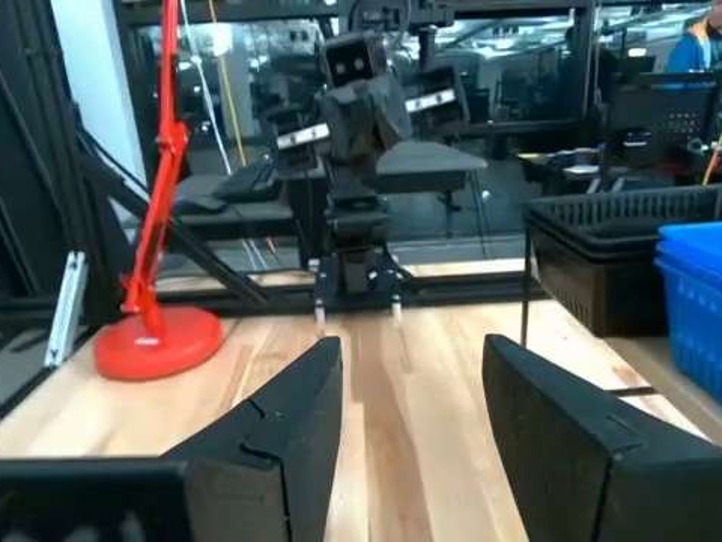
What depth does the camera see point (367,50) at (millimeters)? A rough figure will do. 467 mm.
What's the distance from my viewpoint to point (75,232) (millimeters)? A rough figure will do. 646 mm.
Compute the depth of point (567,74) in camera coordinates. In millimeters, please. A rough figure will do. 3437 mm.
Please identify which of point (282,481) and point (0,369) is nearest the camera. Point (282,481).
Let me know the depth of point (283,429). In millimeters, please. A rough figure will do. 65 mm.
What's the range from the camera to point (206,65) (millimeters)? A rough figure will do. 3409 mm.
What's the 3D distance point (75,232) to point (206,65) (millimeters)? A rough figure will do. 3164 mm.
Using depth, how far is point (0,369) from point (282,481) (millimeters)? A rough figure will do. 681 mm.
